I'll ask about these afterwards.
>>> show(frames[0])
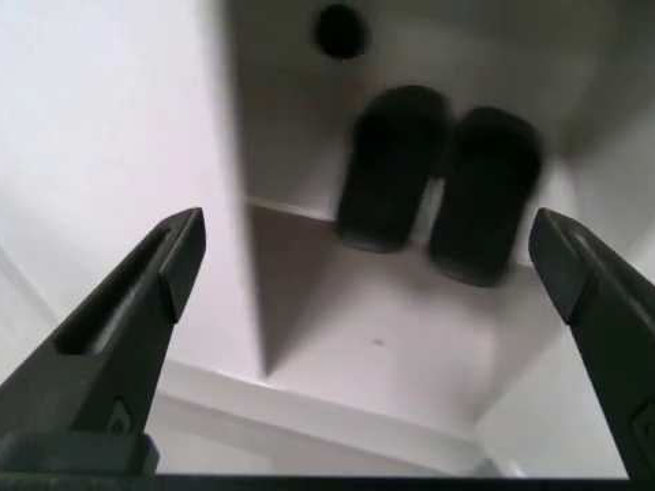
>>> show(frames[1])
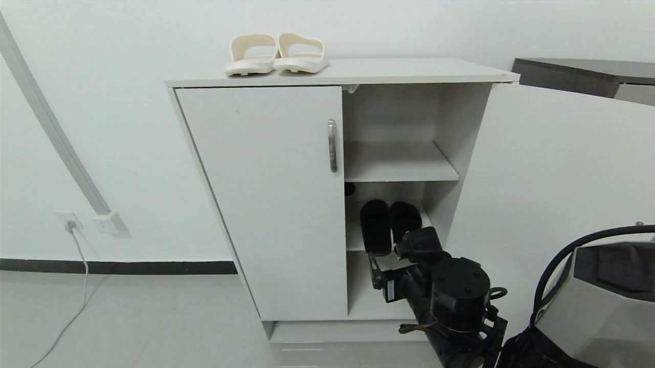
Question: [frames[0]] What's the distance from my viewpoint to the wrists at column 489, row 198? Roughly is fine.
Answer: About 377 mm from the camera.

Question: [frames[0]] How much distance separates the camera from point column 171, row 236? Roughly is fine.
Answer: Roughly 113 mm from the viewpoint.

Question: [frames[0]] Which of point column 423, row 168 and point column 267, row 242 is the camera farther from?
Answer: Point column 267, row 242 is further.

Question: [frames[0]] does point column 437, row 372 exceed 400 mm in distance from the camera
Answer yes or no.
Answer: Yes

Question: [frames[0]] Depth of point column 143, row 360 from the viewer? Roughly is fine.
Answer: It's roughly 94 mm from the lens.

